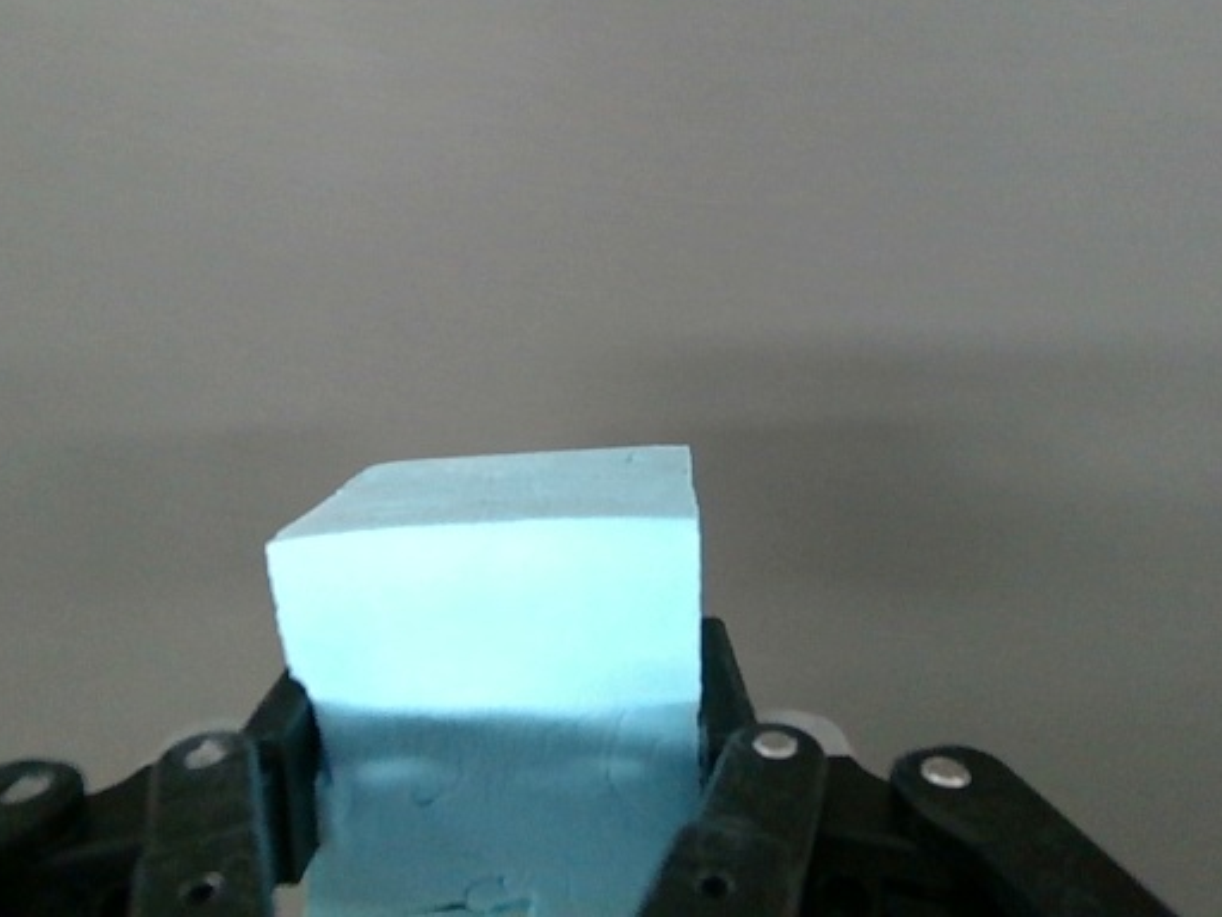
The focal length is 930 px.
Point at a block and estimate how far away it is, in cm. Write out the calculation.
Location: (490, 612)
Edge pixels: (311, 698), (697, 678)
Size in the image = sqrt((697 - 311)**2 + (698 - 678)**2) = 387 px
Physical size ~ 5.6 cm
Depth = focal length * physical size / size in the image = 930 * 5.6 / 387 = 13.5 cm
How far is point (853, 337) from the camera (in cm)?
36.9
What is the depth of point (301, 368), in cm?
37.4
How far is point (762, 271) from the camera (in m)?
0.36
